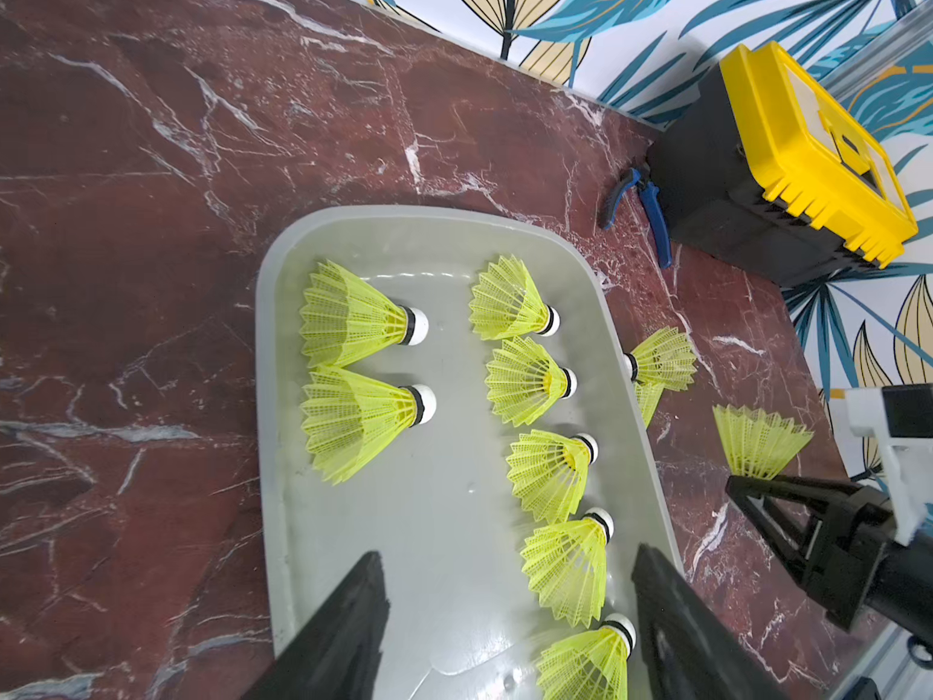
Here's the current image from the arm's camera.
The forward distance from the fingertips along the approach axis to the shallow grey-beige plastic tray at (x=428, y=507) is 13.6 centimeters.
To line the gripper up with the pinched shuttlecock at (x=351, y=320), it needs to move 9.0 centimeters to the left.
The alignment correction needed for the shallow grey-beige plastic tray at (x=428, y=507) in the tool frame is 5.6 centimeters to the left and 13.5 centimeters down.
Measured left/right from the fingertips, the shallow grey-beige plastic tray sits 5.6 centimeters to the left.
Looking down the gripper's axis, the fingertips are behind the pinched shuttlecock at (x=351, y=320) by 14.9 centimeters.
